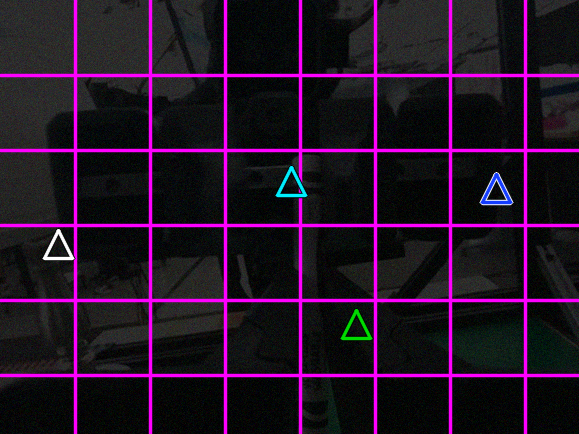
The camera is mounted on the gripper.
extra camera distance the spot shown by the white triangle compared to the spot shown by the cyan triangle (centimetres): 32.0
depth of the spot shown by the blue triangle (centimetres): 16.8
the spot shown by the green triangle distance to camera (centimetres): 7.3
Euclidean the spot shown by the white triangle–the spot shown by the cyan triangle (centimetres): 43.8
